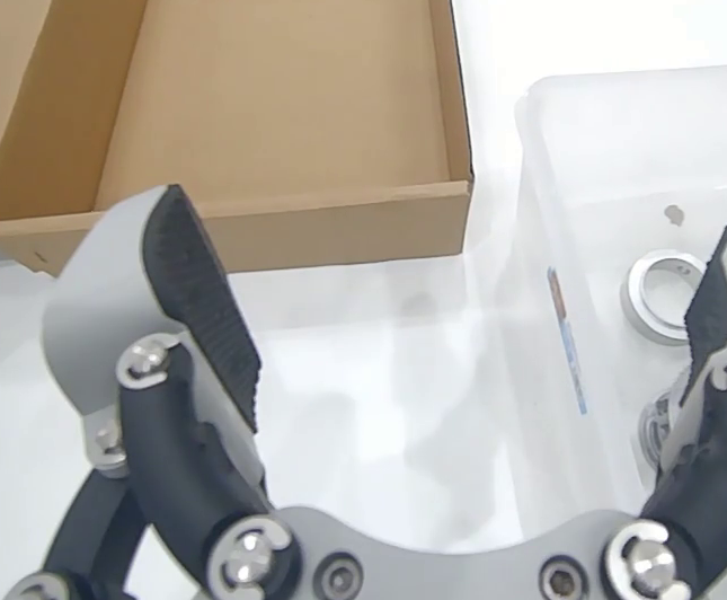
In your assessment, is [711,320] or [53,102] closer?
[711,320]

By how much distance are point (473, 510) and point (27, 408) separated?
21.3 centimetres

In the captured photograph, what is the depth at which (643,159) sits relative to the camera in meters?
0.27

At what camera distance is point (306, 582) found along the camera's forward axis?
7.0 cm

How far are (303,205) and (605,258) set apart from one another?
161 millimetres

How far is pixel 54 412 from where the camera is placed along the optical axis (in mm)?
276

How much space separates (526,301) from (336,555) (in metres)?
0.22

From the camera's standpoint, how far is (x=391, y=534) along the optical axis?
246 mm

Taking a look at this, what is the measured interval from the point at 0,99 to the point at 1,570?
0.703 ft

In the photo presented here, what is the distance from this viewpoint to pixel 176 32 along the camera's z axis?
352mm

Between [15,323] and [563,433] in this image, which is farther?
[15,323]

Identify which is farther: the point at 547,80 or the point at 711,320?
the point at 547,80

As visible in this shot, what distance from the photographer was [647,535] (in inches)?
2.53

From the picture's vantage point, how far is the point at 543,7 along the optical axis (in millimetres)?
340

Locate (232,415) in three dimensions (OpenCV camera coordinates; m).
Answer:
(-0.022, 0.019, 0.098)

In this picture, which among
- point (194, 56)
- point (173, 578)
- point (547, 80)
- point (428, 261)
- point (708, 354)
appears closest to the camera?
point (708, 354)

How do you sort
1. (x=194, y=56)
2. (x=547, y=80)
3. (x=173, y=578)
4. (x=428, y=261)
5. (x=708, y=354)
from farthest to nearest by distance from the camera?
(x=194, y=56) > (x=428, y=261) > (x=173, y=578) > (x=547, y=80) > (x=708, y=354)

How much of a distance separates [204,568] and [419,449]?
0.19m

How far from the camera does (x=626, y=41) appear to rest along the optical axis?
0.33 m

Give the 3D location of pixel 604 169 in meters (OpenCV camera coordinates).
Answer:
(0.131, -0.069, 0.276)

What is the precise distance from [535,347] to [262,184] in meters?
0.17

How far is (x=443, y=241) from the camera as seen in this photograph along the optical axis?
0.27 metres

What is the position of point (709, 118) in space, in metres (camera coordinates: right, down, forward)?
(0.174, -0.089, 0.244)
